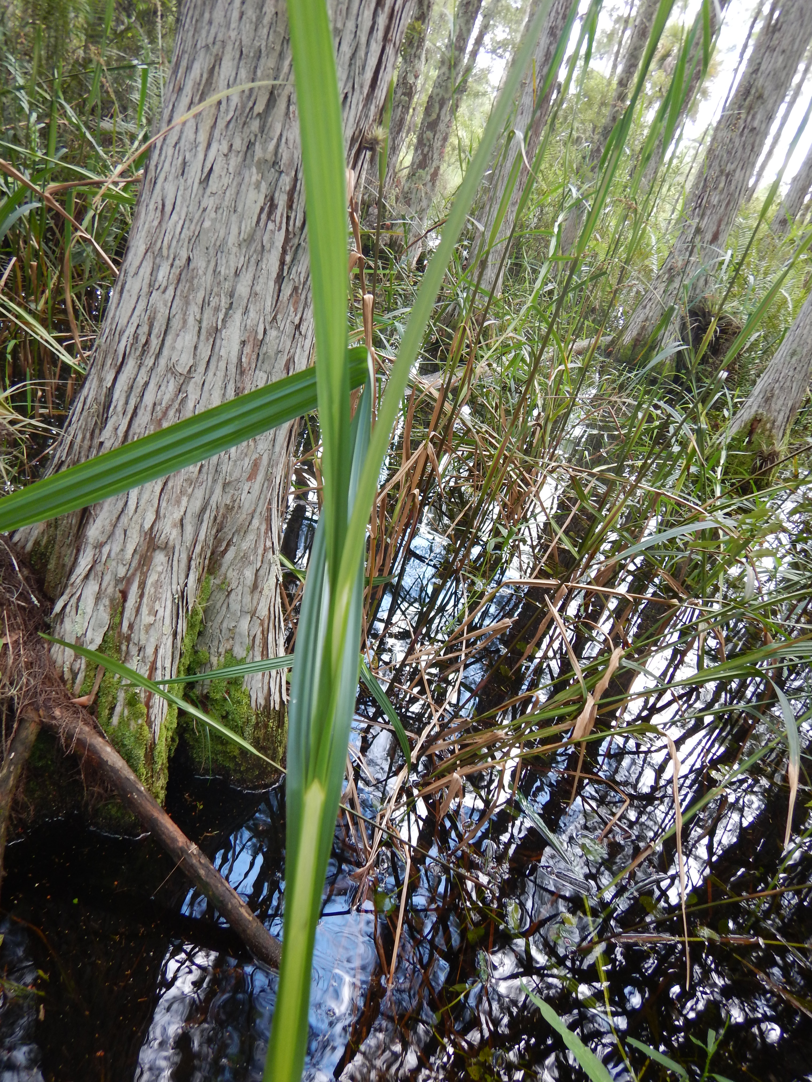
Comparing the dried brown grass blade at (679, 851) with the long grass blade at (159, 691), the object at greater depth is the dried brown grass blade.
